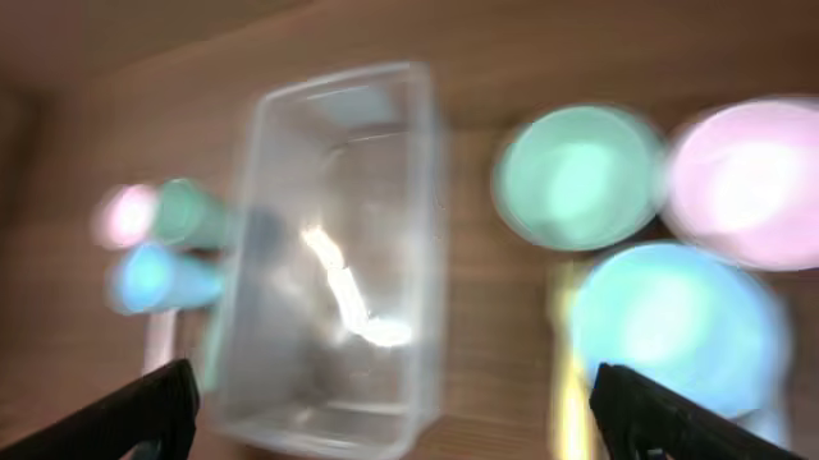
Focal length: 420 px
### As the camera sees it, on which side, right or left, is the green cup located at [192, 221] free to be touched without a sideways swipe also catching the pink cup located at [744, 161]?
left

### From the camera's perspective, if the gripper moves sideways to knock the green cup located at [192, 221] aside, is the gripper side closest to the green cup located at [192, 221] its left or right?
left

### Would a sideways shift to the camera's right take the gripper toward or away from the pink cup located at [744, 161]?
toward

